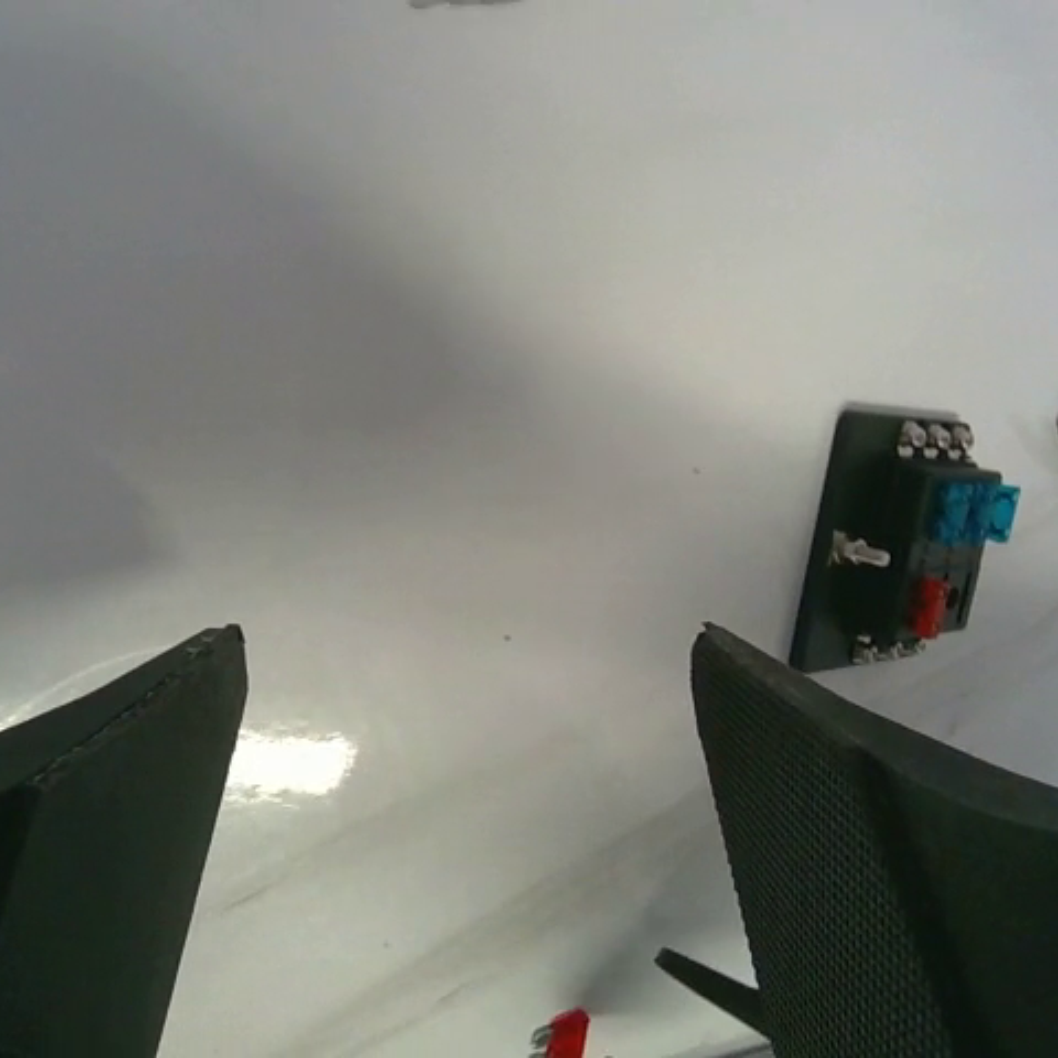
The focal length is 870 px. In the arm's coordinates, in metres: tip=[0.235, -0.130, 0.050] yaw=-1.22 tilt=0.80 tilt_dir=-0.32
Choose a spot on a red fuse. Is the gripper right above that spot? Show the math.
Red fuse: pixel (931, 594)
Spot straight below the gripper: (328, 569)
Error right in the image ≈ 0.190 m
Error up in the image ≈ -0.034 m
Image right, in the arm's axes = (cos(yaw), sin(yaw)) = (cos(-1.22), sin(-1.22)) = (0.344, -0.939)
Image up, in the arm's axes = (-sin(yaw), cos(yaw)) = (0.939, 0.344)
Move = error right × image right + error up × image up = 0.190 × (0.344, -0.939) + (-0.034) × (0.939, 0.344) = (0.033, -0.190) m
Goal = tip + move = (0.235, -0.130) + (0.033, -0.190) = (0.268, -0.320) m
Distance to move = √(0.033² + (-0.190)²) = 0.193 m
Lined up (within 0.02 m)? 0.193 ≥ 0.02, so no
